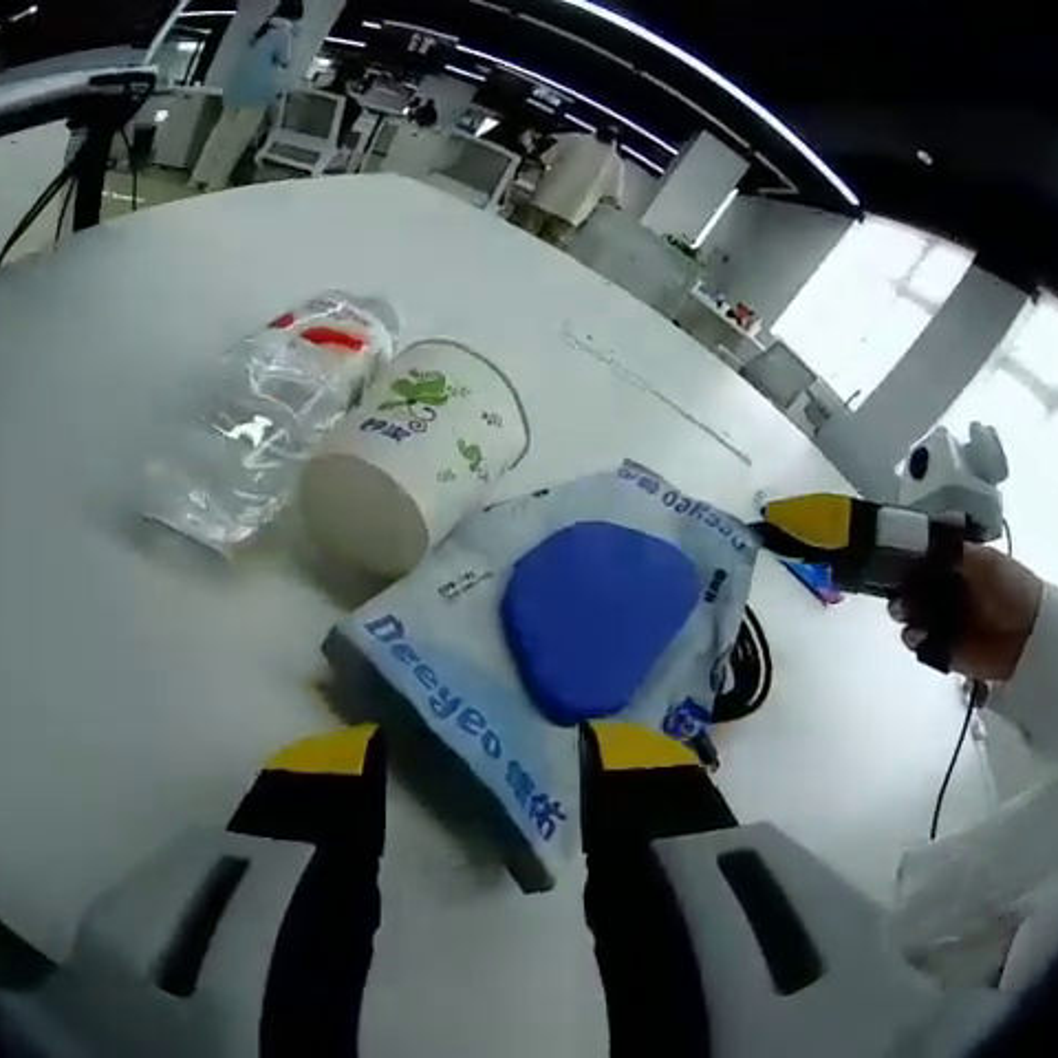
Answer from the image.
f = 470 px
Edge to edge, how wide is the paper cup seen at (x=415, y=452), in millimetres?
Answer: 53 mm
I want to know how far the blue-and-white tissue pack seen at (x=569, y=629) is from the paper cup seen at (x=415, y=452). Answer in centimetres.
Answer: 8.7 cm
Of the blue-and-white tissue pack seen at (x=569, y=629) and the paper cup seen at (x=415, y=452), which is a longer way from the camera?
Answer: the blue-and-white tissue pack
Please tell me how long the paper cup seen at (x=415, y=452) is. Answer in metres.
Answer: 0.102 m
